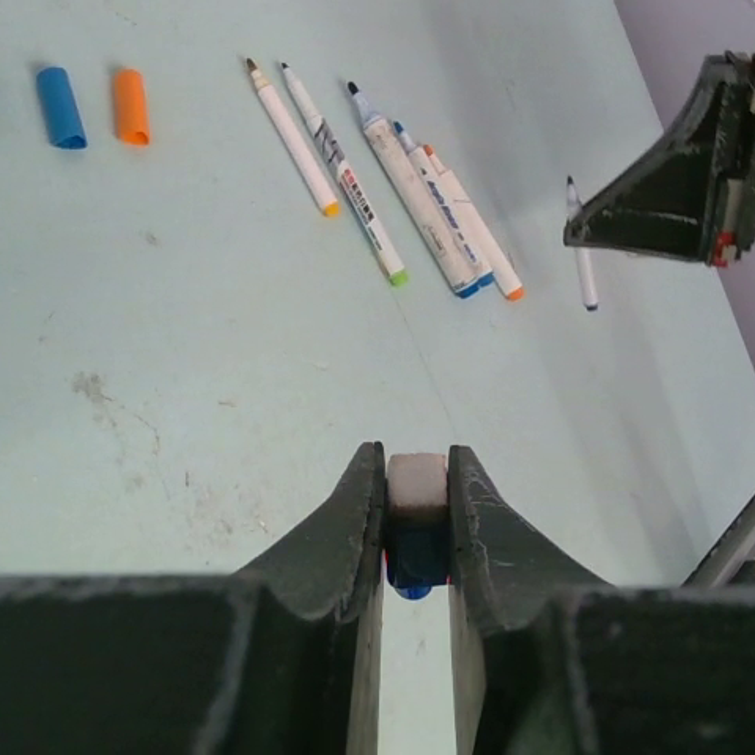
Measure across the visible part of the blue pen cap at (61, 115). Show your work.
Actual size ~ 3.2 cm
Endpoints: (50, 69), (70, 148)
Size in pixels = sqrt((70 - 50)**2 + (148 - 69)**2) = 81 px
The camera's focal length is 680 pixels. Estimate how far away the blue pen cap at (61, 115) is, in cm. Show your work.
Distance = focal length * actual size / size in pixels = 680 * 3.2 / 81 = 26.9 cm
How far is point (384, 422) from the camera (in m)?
0.351
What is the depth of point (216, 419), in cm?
28.9
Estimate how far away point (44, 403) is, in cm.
24.7
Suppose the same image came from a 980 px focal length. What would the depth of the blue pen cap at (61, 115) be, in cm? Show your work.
Distance = focal length * actual size / size in pixels = 980 * 3.2 / 81 = 38.7 cm
